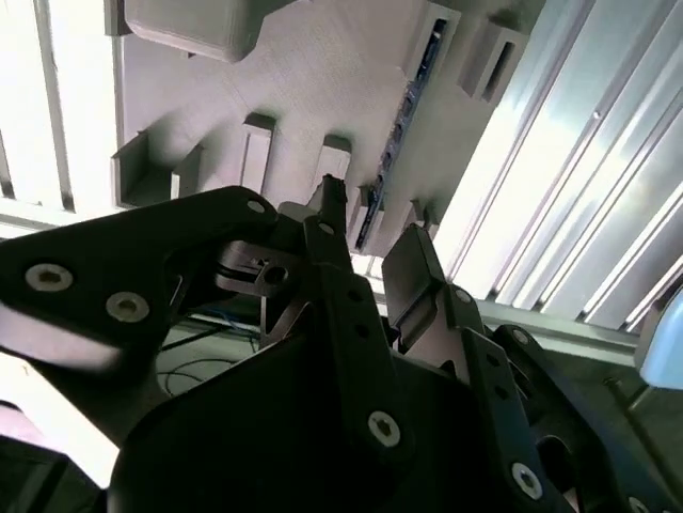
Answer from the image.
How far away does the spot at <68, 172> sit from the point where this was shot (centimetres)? 28.0 cm from the camera.
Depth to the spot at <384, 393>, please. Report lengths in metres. Its depth is about 0.073 m.
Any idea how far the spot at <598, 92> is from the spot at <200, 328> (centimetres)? Looks like 123.1 cm.
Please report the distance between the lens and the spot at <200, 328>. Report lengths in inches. Its depth is about 50.4 in.
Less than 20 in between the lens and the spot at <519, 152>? yes
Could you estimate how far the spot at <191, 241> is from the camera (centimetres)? About 9.1 cm from the camera.
